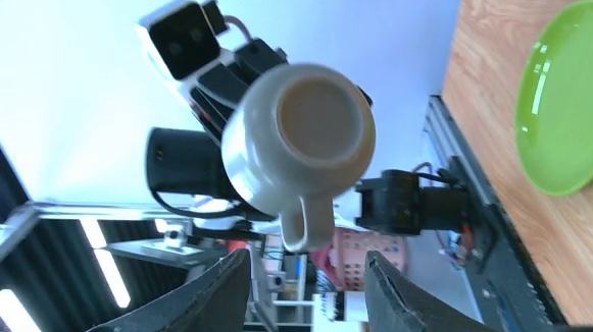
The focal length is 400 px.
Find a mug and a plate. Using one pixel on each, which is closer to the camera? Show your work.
Mug: pixel (300, 133), depth ≈ 15.9 cm
Plate: pixel (577, 89), depth ≈ 31.9 cm
Compare the depths: 15.9 < 31.9
Answer: mug
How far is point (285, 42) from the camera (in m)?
0.72
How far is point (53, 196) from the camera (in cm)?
96.4
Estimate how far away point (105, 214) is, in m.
1.00
